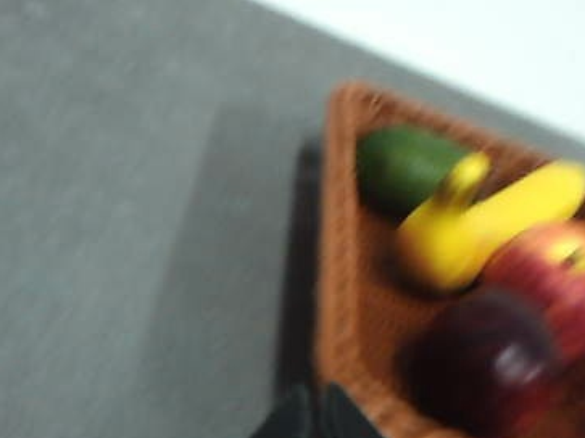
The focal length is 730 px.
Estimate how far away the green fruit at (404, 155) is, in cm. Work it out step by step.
True span ≈ 5.8 cm
Edge pixels: (366, 200), (426, 130)
Apparent span = √((426 - 366)² + (200 - 130)²) = 92 px
Depth = focal length · true span / apparent span = 730 · 5.8 / 92 = 46.0 cm
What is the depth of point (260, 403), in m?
0.31
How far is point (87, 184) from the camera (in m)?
0.38
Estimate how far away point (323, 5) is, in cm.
70.3
